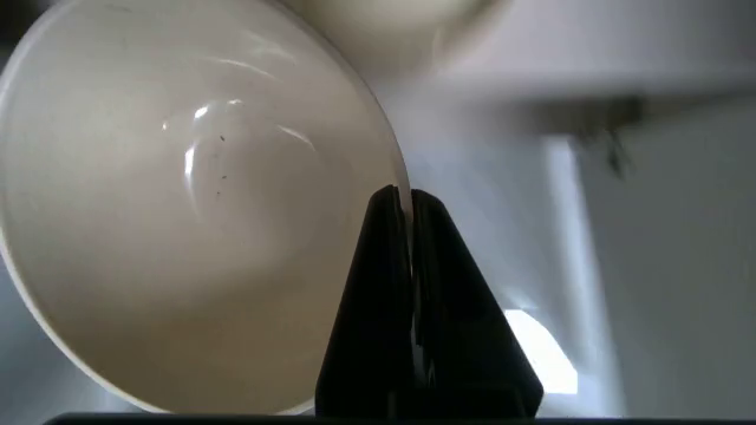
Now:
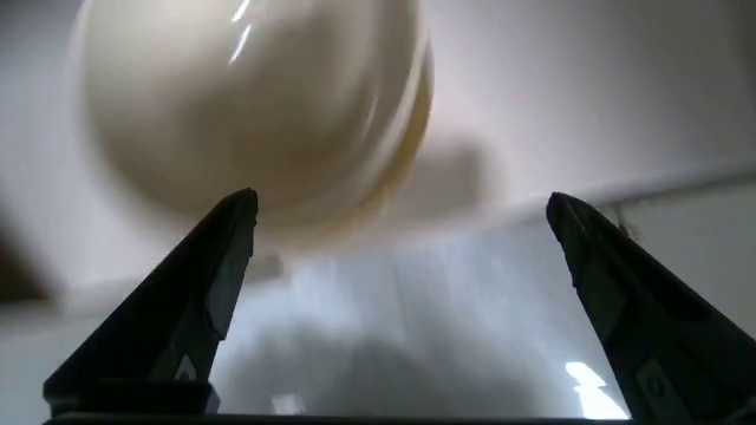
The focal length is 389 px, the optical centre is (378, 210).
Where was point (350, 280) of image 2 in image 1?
hidden
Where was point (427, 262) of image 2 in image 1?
[420, 175]
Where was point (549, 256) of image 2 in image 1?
[533, 188]
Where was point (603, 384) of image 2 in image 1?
[550, 304]
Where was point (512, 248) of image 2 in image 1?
[501, 175]
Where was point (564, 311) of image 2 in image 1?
[533, 238]
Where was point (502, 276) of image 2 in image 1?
[486, 199]
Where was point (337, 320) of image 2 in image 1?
hidden
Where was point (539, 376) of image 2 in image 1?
[498, 290]
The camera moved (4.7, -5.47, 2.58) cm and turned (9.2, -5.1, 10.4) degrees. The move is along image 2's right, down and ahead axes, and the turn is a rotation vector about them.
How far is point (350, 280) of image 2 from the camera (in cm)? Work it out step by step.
Match in image 1: hidden, so can't triangulate
Depth ≈ 63.3 cm
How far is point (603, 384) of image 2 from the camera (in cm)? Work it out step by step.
Match in image 1: (550, 304)
Lens distortion: small
Corrected for the turn = (550, 304) rotated by (-9.2, 5.1, -10.4) degrees = (625, 339)
Parallax in y = 339 − 384 = -45 px
Pixels from centre = 339 − 210 = 129 px
Depth = (focal length × move down − pixels from centre × move ahead) ÷ parallax = (389 × (-5.47) − 129 × 2.58) ÷ (-45) = (-2127.83 − 332.82) ÷ (-45) = -2460.65 ÷ (-45) = 54.7 cm
